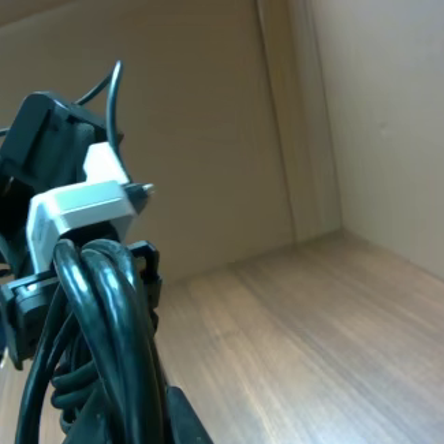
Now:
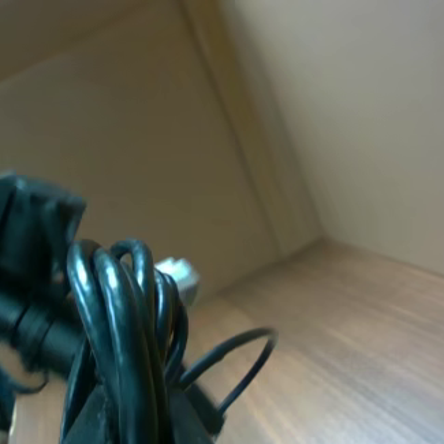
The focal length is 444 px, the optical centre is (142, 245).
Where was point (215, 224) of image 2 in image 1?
[236, 197]
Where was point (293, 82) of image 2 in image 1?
[346, 63]
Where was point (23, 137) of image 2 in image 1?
[58, 74]
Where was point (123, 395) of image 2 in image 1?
on the gripper
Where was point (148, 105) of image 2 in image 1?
[191, 63]
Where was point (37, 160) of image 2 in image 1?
[68, 101]
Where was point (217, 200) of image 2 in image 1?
[243, 173]
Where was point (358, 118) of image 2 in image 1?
[408, 112]
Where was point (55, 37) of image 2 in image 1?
out of view
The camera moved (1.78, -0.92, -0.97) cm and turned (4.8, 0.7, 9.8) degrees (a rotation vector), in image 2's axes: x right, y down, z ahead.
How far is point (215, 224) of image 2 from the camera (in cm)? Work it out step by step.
In image 1: (236, 197)
Lens distortion: small
Without the rotation = (236, 197) rotated by (-4.8, -0.7, -9.8) degrees = (223, 220)
Shift in x = 223 - 215 = 8 px, too small to triangulate
Depth by eye: about 97.8 cm
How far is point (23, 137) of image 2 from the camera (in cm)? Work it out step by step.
In image 1: (58, 74)
Lens distortion: small
Without the rotation = (58, 74) rotated by (-4.8, -0.7, -9.8) degrees = (31, 132)
Shift in x = 31 - 23 = 8 px, too small to triangulate
Depth by eye: about 89.6 cm
